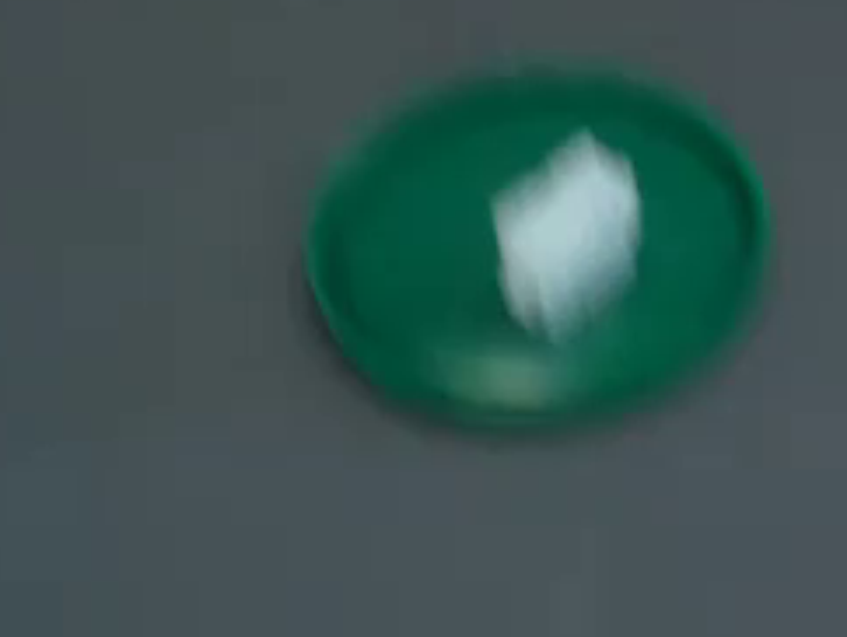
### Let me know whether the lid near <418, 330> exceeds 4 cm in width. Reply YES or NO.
YES.

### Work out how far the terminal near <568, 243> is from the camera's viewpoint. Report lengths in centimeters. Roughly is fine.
~39 cm.

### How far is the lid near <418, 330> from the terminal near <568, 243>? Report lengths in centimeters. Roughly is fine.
~4 cm.

